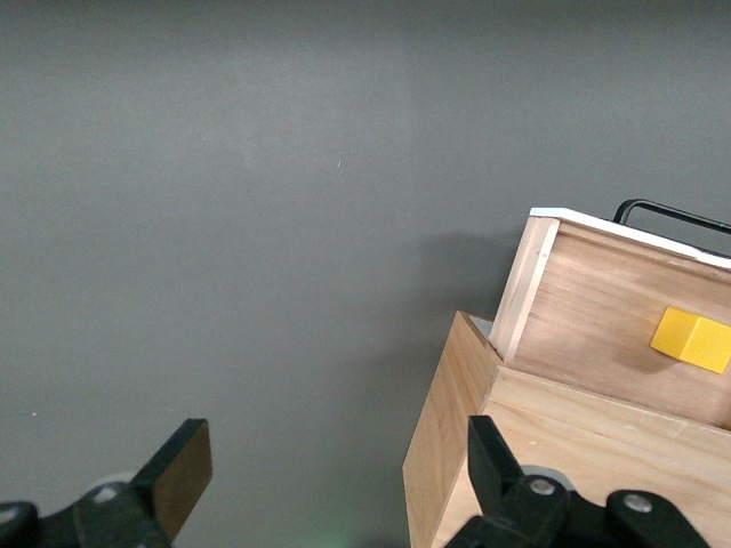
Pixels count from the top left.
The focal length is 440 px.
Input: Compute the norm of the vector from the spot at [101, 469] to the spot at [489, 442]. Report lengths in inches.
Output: 29.5 inches.
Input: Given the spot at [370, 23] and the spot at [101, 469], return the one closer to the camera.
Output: The spot at [370, 23].
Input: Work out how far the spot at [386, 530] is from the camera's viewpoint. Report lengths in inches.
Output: 27.2 inches.
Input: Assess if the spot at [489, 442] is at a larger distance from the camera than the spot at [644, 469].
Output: No.
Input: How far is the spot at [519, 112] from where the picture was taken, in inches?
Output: 22.1 inches.
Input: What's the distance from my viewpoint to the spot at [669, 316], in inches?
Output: 18.9 inches.
